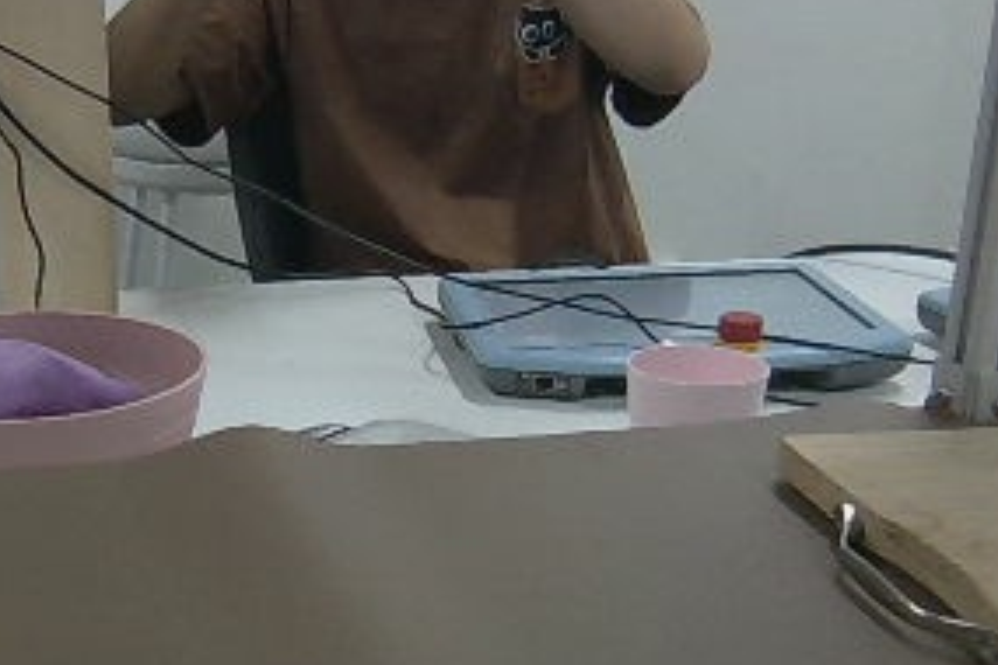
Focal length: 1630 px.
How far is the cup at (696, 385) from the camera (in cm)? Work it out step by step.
True size ≈ 7.0 cm
Edge pixels: (628, 385), (765, 385)
Apparent size = 765 − 628 = 137 px
Depth = focal length × true size ÷ apparent size = 1630 × 7.0 ÷ 137 = 83.3 cm
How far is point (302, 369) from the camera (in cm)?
114.7
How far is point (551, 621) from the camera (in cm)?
54.4
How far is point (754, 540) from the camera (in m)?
0.604
